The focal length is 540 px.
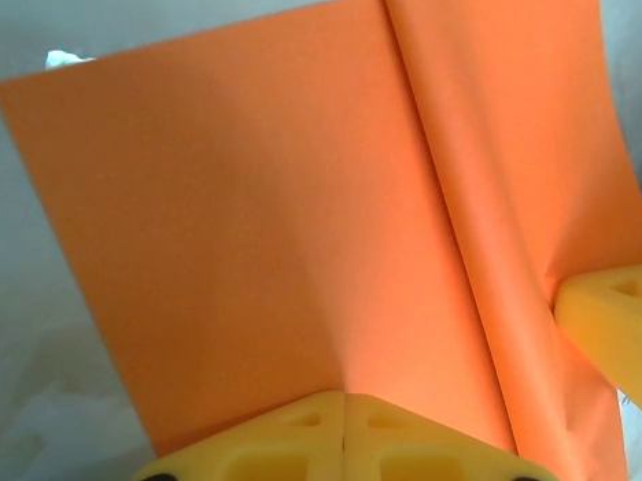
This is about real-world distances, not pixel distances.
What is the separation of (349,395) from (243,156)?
45 millimetres

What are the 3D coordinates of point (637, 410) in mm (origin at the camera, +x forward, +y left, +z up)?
(204, -122, -65)

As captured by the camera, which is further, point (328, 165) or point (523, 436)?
point (523, 436)

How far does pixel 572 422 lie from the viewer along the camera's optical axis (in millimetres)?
121

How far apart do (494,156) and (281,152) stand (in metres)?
0.040

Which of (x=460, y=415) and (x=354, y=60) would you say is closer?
(x=354, y=60)

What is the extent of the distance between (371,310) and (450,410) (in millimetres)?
34

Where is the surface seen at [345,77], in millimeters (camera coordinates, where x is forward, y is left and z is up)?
(70, -3, 21)

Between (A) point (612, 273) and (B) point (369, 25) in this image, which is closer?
(B) point (369, 25)

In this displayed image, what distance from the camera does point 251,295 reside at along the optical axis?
0.073 m

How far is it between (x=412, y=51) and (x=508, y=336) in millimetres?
57

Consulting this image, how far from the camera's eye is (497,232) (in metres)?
0.092

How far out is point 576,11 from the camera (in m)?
0.091

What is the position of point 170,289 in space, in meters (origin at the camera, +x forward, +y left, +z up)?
(0.066, 0.018, -0.006)

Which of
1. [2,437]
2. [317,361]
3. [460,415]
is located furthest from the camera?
[460,415]

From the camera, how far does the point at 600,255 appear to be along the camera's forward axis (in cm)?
10.3

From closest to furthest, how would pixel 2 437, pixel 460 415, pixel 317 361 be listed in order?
pixel 2 437 → pixel 317 361 → pixel 460 415

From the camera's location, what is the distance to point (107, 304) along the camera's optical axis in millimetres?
62

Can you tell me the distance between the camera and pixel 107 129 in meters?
0.055

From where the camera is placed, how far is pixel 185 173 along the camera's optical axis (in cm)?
6.2

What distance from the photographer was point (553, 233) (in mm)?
102

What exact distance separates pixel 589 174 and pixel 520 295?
2.9cm

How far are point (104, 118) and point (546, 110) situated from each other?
0.075 m
